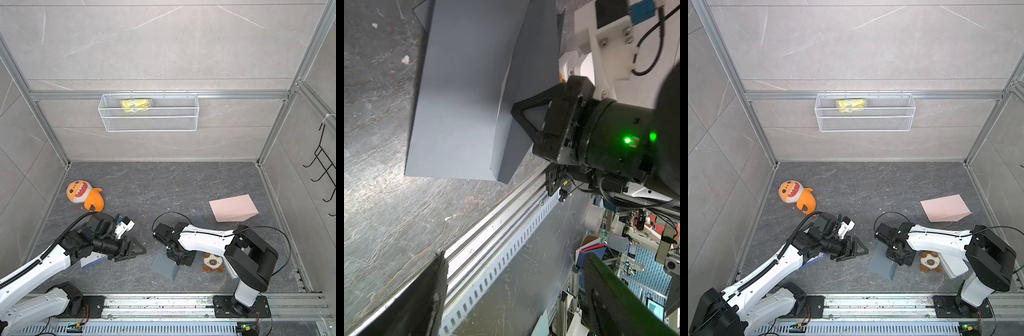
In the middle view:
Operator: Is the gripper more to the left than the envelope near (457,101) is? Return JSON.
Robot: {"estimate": false}
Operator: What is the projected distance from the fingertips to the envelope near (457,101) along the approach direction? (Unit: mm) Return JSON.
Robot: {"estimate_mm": 151}
